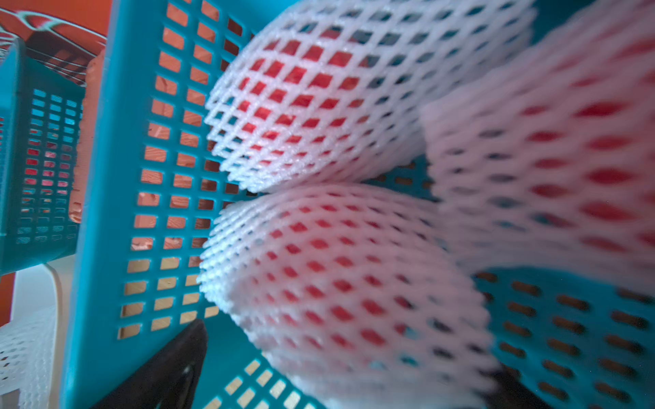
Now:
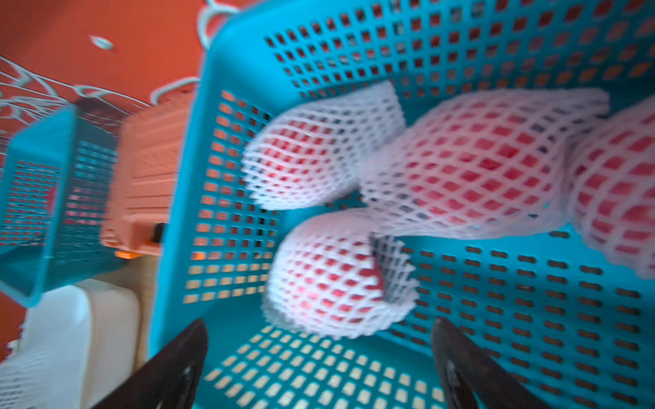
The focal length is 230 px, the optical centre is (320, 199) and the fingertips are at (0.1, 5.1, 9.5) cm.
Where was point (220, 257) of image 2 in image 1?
[180, 265]
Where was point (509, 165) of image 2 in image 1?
out of view
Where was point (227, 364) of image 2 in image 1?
out of view
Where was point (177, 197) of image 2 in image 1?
[92, 171]
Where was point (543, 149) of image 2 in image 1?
out of view
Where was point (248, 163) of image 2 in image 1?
[213, 108]
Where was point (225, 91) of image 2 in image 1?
out of view
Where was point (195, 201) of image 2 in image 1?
[126, 177]
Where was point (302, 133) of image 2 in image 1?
[310, 43]
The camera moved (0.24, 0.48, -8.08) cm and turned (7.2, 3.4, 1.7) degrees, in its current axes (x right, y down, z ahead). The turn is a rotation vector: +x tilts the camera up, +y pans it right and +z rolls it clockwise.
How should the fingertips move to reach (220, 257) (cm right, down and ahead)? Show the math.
In image 1: (180, 265)
Lens distortion: small
Corrected for the turn = (180, 265) rotated by (-7.2, -3.4, -1.7) degrees = (156, 306)
Disparity in x = 156 - 220 = -64 px
Pixels from centre = 156 - 320 = -164 px
Depth = (focal length · move right - pixels from centre · move ahead) / disparity = (230 · 0.24 - (-164) · (-8.08)) / (-64) = (55.2 - 1325.12) / (-64) = -1269.92 / (-64) = 19.8 cm
Right of the camera ≈ -8.6 cm
Down from the camera ≈ 4.7 cm
Offset = (right, down, depth) - fingertips = (-8.6, 4.7, 19.8) - (0.1, 5.1, 9.5) = (-8.7, -0.4, 10.3) cm
Is that point where the fingertips would close? no
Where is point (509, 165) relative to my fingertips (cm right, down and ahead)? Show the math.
In image 1: out of view, so can't triangulate
Depth ≈ 11.1 cm
Right of the camera ≈ 9.2 cm
Down from the camera ≈ -1.5 cm
Offset = (right, down, depth) - fingertips = (9.2, -1.5, 11.1) - (0.1, 5.1, 9.5) = (9.1, -6.6, 1.6) cm
Is that point where the fingertips would close? no
